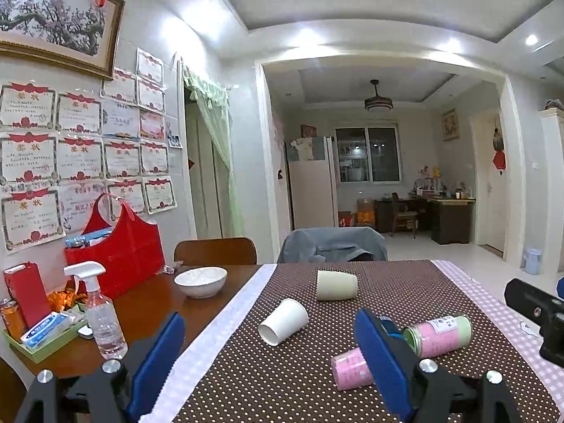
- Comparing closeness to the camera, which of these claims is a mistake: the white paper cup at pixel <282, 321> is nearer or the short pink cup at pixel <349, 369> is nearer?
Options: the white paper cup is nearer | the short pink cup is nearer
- the white paper cup is nearer
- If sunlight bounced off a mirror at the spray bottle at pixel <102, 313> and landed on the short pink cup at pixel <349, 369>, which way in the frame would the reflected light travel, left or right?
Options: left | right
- right
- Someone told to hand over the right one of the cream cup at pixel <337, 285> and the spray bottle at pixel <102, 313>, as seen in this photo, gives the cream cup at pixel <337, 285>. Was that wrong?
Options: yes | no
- no
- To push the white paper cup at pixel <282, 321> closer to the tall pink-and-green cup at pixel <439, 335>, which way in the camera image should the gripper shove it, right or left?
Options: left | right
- right
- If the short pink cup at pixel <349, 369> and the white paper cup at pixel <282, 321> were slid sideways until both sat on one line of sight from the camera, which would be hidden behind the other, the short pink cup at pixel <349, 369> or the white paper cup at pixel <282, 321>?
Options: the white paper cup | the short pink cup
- the white paper cup
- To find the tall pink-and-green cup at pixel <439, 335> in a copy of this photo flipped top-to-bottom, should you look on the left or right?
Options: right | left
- right
